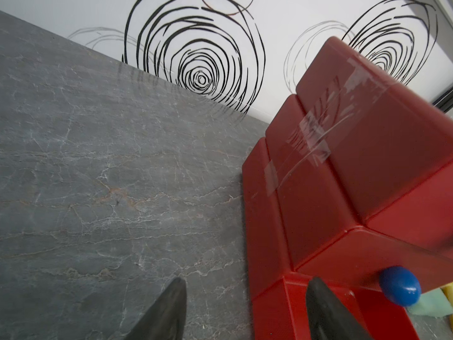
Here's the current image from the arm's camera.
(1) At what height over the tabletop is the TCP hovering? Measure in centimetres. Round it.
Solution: 13 centimetres
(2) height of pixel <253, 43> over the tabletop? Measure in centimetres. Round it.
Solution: 13 centimetres
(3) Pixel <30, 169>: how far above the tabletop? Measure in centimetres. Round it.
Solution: 0 centimetres
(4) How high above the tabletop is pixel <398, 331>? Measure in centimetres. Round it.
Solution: 4 centimetres
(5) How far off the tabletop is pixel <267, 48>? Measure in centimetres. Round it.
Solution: 14 centimetres
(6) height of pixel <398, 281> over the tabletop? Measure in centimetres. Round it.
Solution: 12 centimetres
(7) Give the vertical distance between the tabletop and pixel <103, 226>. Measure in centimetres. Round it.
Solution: 0 centimetres
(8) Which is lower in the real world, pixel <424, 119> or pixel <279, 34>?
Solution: pixel <279, 34>
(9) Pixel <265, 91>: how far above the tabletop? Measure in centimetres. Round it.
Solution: 5 centimetres
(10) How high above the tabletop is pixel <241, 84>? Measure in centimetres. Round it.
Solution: 4 centimetres
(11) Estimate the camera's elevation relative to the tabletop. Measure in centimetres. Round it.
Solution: 22 centimetres
